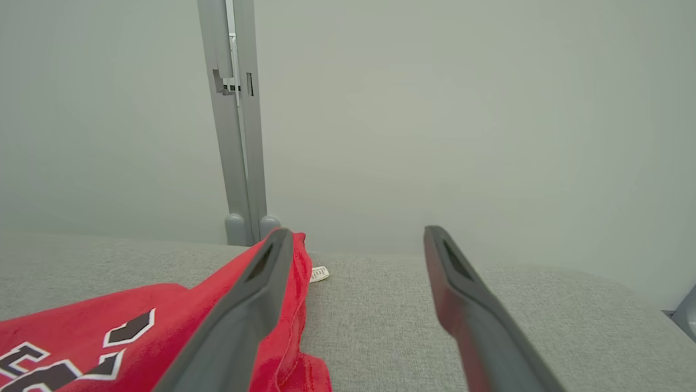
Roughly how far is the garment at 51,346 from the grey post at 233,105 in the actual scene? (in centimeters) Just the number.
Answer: 42.3
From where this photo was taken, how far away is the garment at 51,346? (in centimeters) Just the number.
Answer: 20.2
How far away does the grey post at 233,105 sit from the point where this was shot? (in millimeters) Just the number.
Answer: 547
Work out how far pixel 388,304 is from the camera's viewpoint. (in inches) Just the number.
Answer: 11.4
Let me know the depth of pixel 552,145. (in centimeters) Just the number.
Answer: 54.9
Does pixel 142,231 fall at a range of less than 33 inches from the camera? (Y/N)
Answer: Y
